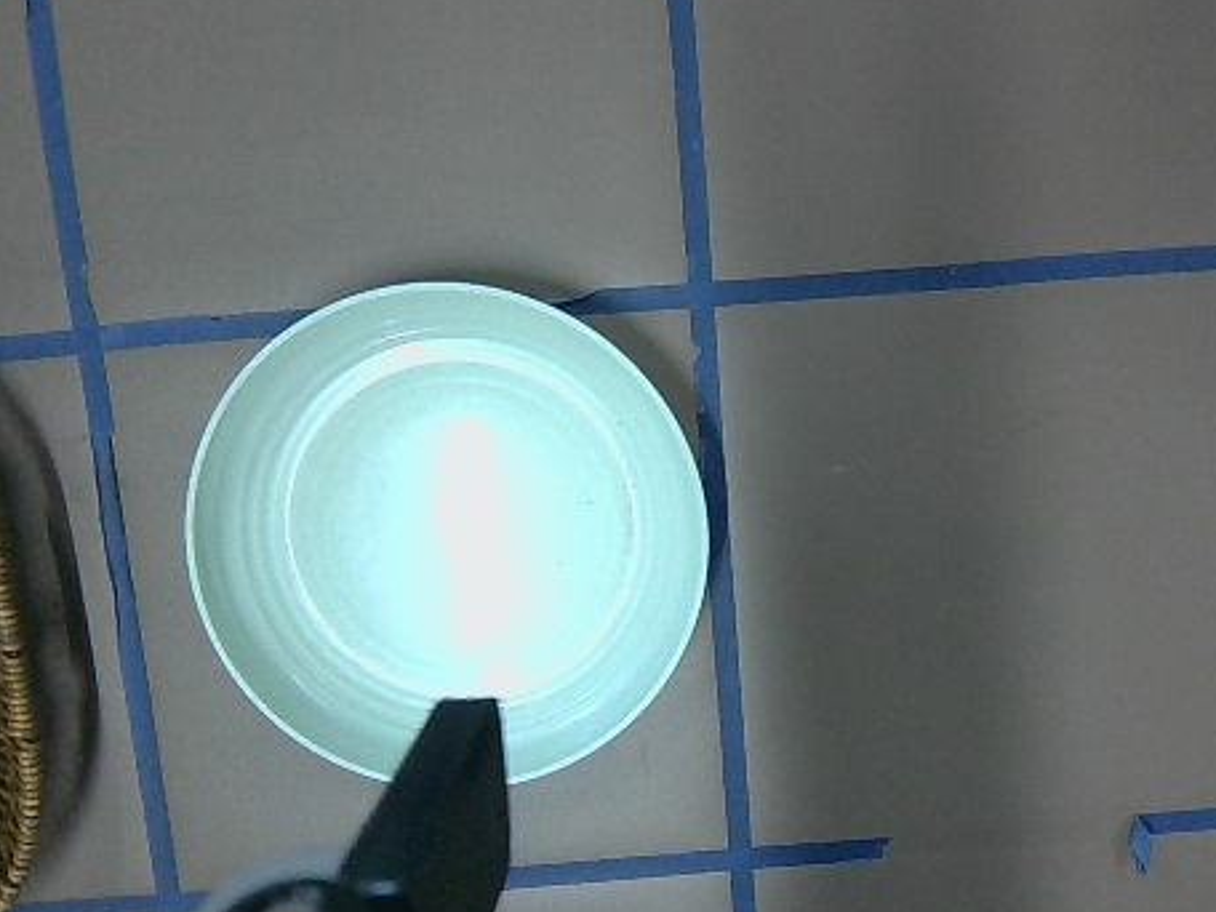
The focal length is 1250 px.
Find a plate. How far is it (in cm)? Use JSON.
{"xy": [441, 505], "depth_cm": 49.2}
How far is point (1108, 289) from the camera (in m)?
0.494
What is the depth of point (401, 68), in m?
0.471
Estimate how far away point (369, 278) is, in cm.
48.2
